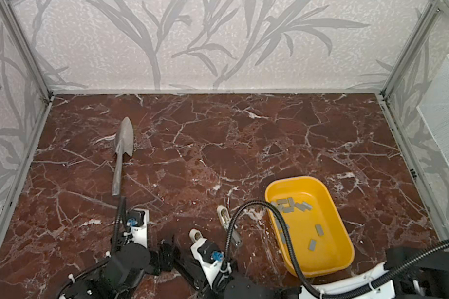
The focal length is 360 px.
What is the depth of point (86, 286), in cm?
64.7
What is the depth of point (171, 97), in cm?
123.0
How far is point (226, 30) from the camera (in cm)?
109.6
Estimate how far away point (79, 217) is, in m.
0.949
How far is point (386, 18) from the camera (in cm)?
107.3
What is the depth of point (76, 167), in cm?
105.2
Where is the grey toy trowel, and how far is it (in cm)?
(125, 146), 107.2 cm
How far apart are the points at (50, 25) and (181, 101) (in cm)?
46.4
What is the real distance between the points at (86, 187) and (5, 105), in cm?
34.0
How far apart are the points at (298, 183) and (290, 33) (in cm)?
46.7
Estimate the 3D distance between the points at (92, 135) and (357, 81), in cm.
92.1
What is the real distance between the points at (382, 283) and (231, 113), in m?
0.766
